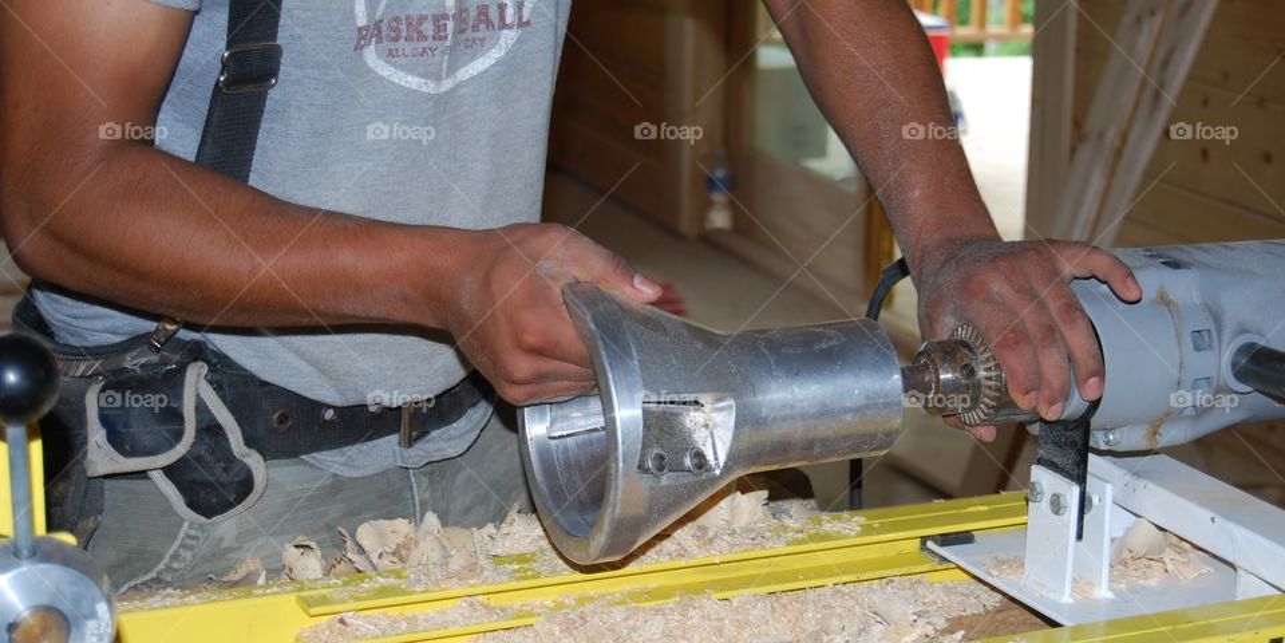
camera-nearest of the gray pants and the aluminum workpiece - The aluminum workpiece.
closer one (the belt, point <542, 330>) - Point <542, 330>.
nearest pick (point <28, 30>, the leather tool pouch near <142, 429>) - Point <28, 30>.
